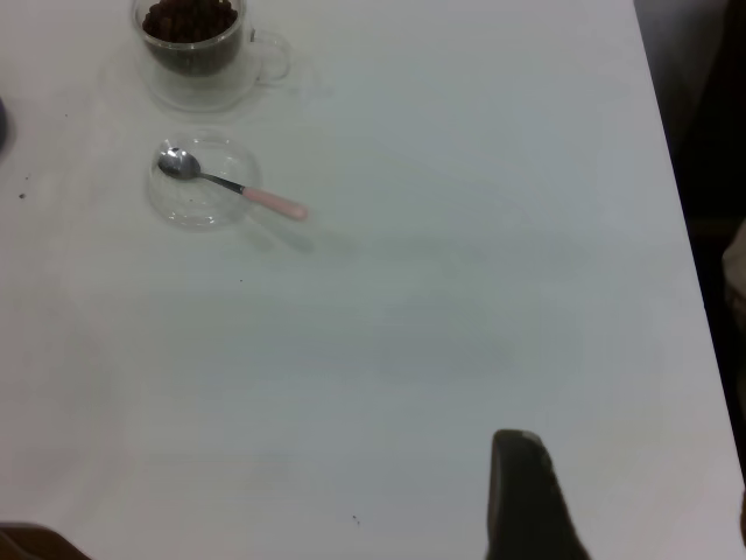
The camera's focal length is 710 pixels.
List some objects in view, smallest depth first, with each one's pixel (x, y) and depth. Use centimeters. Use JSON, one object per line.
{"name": "clear glass saucer", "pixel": [199, 203], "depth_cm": 54.7}
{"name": "spoon with pink handle", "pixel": [177, 163], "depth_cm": 55.9}
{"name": "clear glass cup", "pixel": [212, 74], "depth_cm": 57.5}
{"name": "clear glass saucer", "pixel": [222, 90], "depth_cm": 60.0}

